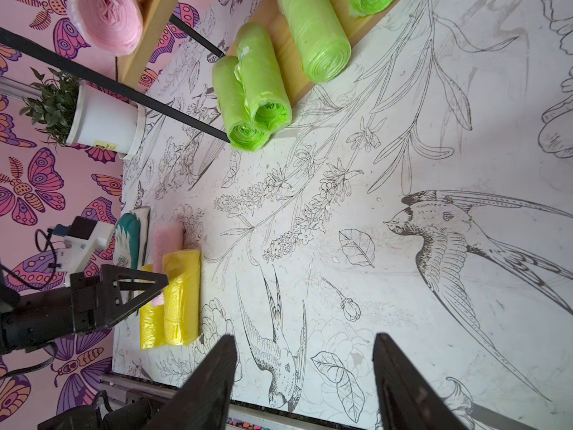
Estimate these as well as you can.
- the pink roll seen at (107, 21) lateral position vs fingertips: left: 17 centimetres
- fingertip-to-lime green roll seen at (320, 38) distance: 27 centimetres
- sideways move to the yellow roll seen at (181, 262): left: 20 centimetres
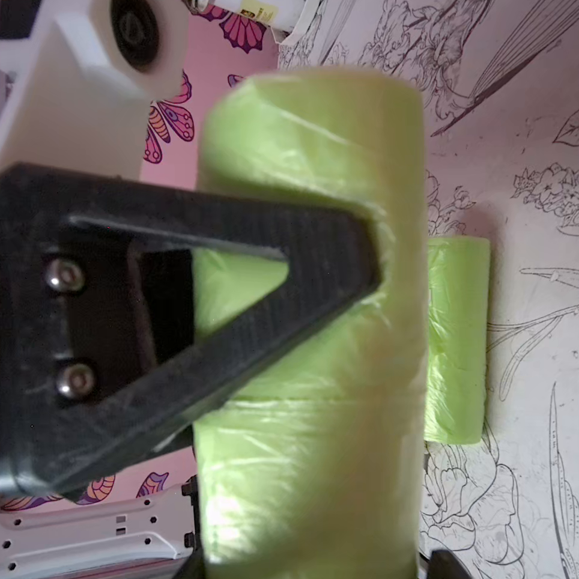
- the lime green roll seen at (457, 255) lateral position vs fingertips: right: 9 centimetres
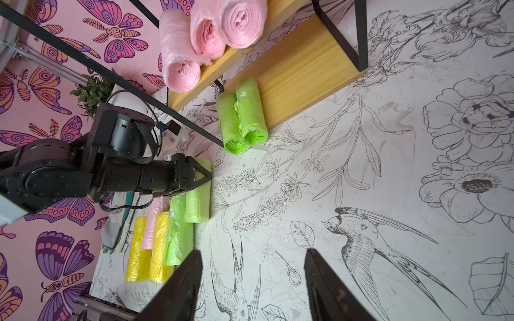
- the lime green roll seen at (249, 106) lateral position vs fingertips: left: 1 centimetre
